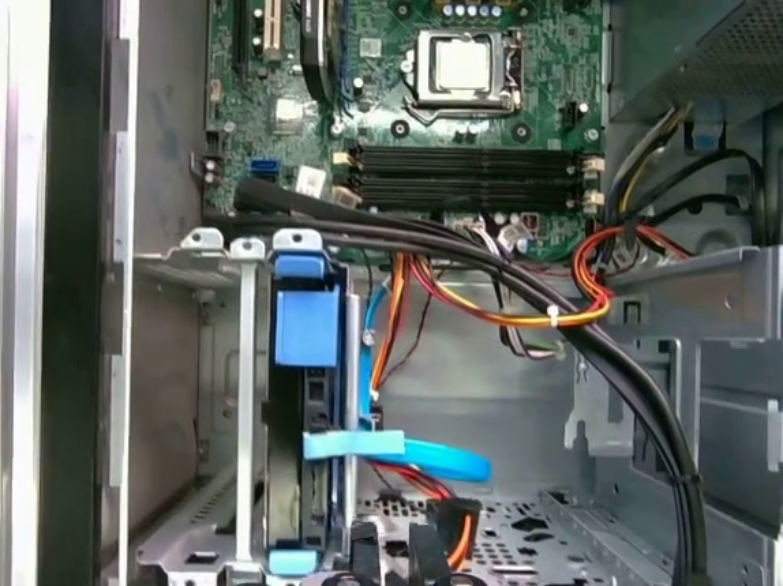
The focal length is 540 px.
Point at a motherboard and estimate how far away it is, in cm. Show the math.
Pixel: (446, 109)
Edge pixels: (206, 131), (600, 131)
Apparent span = 600 - 206 = 394 px
Physical span ≈ 24.2 cm
Depth = focal length · physical span / apparent span = 540 · 24.2 / 394 = 33.2 cm
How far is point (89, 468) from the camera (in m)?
0.175
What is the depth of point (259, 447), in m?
0.200
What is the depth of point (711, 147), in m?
0.341
